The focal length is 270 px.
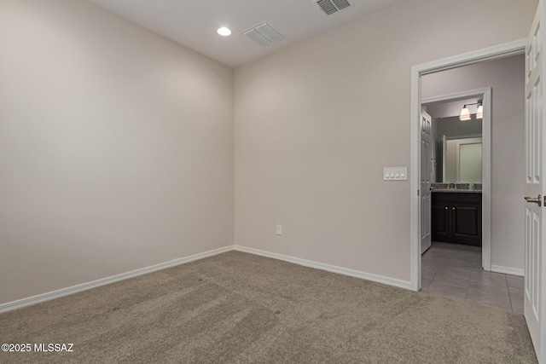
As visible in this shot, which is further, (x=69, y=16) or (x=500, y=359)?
(x=69, y=16)

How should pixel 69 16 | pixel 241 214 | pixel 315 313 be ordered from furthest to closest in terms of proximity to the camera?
pixel 241 214 > pixel 69 16 > pixel 315 313

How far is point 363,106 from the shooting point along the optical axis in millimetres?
2863

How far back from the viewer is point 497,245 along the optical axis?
3166mm

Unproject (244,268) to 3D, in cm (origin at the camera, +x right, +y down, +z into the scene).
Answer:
(-34, 104, 318)

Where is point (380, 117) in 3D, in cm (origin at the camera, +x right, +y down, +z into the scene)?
(111, -67, 275)

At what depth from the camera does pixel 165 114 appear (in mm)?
3246

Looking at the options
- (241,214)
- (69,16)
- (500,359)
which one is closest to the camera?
(500,359)

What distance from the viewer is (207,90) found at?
3748 millimetres

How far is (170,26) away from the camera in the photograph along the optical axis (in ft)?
9.82

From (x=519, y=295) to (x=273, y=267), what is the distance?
241 cm

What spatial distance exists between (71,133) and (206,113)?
165cm

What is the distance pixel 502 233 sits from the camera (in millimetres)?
3148

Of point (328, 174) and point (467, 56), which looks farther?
point (328, 174)

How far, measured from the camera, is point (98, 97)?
8.75 ft

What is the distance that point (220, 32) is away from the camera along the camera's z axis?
10.2 ft

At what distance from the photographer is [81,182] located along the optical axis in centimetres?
256

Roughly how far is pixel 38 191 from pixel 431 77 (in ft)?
15.3

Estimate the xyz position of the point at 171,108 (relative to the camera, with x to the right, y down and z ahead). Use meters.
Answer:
(-1.27, -0.91, 3.30)

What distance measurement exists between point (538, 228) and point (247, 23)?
122 inches

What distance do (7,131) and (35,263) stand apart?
44.7 inches

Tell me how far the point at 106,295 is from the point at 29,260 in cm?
69

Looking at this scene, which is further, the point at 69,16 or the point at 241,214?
the point at 241,214
